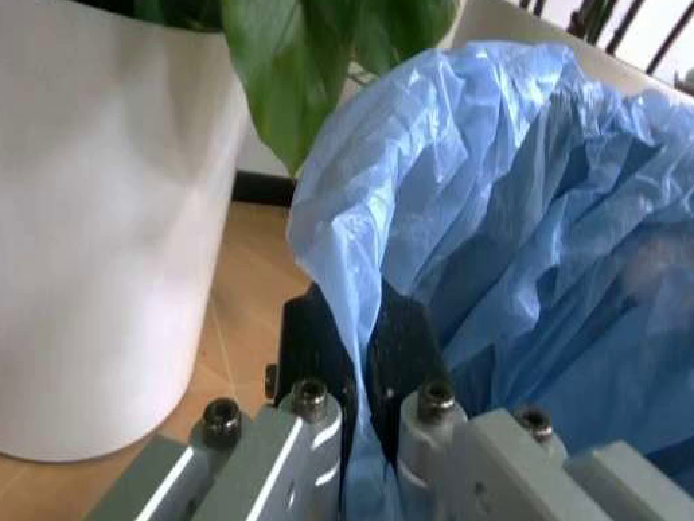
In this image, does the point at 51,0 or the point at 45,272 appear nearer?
the point at 51,0

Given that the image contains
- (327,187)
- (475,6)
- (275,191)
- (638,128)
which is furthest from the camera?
(275,191)

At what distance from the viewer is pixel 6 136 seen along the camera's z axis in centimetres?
33.0

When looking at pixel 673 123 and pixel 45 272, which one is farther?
pixel 45 272

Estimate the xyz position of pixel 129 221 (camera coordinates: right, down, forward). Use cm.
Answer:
(-20.5, -2.8, 39.8)

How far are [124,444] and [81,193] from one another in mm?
275

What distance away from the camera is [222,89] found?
1.347 ft

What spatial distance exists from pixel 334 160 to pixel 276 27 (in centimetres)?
23.0

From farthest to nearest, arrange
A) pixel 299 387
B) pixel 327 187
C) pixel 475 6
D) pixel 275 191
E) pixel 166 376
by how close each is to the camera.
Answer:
1. pixel 275 191
2. pixel 475 6
3. pixel 166 376
4. pixel 327 187
5. pixel 299 387

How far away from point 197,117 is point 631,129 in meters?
0.333

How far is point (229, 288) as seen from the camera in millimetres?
830

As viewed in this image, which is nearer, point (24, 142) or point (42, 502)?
point (24, 142)

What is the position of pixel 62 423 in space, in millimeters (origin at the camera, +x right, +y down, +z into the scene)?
(-321, 138, 462)

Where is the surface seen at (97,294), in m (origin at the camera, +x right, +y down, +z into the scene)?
(-0.248, 0.025, 0.414)

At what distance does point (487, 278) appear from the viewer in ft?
0.661

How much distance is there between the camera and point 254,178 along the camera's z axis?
103.9cm

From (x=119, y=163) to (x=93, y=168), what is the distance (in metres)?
0.021

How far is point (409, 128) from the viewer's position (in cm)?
13.1

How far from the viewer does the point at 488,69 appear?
0.154 meters

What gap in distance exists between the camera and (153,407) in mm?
540

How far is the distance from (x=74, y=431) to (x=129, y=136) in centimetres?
28.3

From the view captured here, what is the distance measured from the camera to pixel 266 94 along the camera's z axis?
333 mm

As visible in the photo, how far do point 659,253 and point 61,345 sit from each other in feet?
1.593
